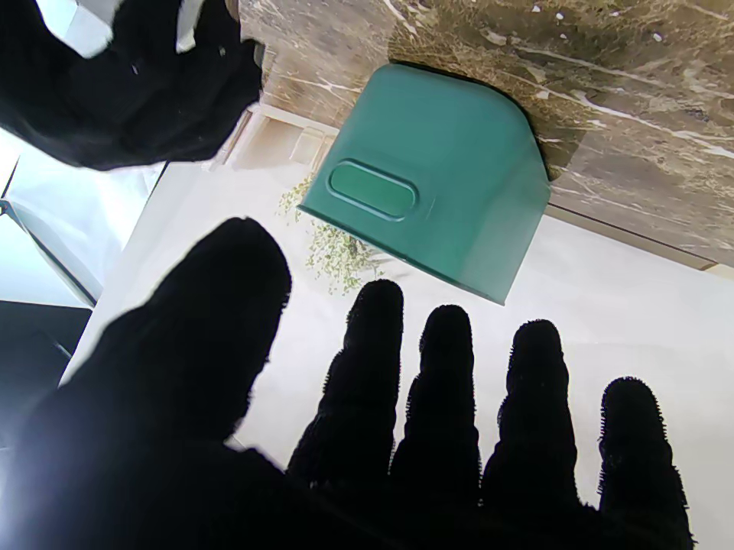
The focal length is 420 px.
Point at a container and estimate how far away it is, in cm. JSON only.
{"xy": [436, 176], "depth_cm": 30.5}
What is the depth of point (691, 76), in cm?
20.4
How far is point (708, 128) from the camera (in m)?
0.238
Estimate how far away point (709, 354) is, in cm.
51.3
